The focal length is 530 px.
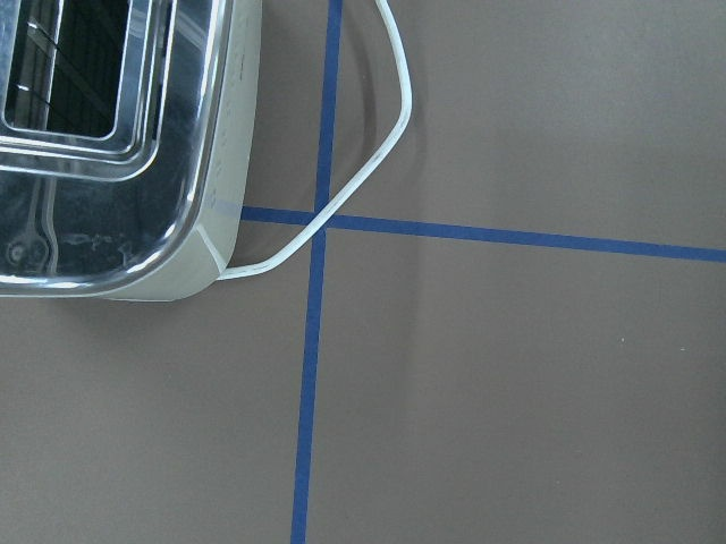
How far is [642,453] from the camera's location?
0.406 metres

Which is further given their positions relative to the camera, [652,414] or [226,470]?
[652,414]

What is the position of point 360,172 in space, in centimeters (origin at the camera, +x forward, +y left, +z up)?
(36.6, 0.2, 7.1)

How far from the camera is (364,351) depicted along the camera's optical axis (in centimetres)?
37.9

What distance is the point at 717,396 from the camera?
41.8 centimetres

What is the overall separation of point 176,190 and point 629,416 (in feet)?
1.230

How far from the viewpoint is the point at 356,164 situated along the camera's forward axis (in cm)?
38.7

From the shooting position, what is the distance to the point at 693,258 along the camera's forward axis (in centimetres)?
42.2

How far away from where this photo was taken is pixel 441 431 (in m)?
0.384

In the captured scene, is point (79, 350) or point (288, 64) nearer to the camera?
point (79, 350)

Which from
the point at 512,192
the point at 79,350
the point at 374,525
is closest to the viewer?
the point at 79,350

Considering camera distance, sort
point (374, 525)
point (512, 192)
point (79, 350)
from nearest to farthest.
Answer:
point (79, 350) → point (374, 525) → point (512, 192)

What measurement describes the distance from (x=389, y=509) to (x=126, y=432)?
189mm

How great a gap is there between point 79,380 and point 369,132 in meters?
0.264

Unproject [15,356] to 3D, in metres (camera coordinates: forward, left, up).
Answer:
(0.344, 0.228, -0.054)

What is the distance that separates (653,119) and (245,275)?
345 mm

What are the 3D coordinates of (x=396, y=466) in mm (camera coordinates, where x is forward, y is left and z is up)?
(378, -24, -138)

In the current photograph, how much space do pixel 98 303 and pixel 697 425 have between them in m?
0.457

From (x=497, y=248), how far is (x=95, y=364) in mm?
295

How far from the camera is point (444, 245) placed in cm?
39.3

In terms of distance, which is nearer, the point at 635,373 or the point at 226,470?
the point at 226,470

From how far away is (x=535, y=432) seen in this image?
1.295ft

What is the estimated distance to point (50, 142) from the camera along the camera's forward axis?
0.603 feet
